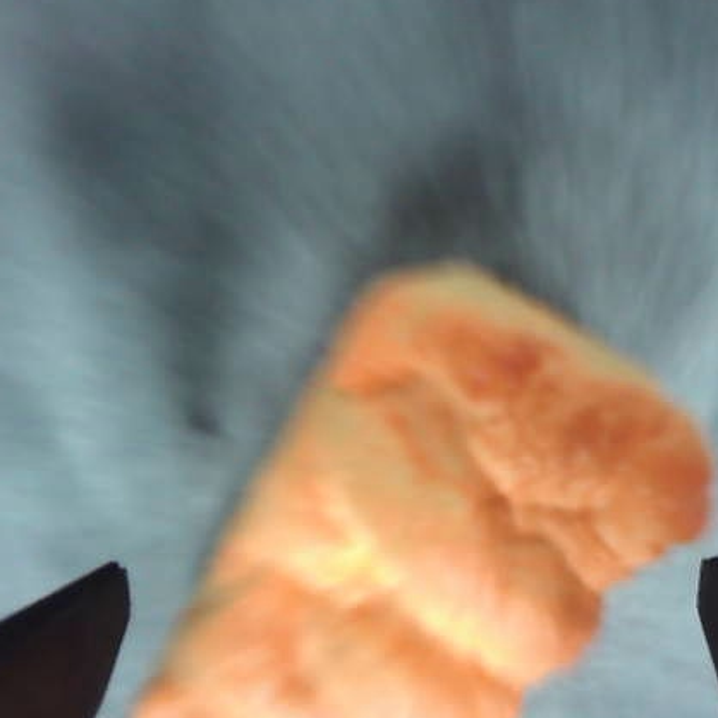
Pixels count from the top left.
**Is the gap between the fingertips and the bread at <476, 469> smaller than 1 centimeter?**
No.

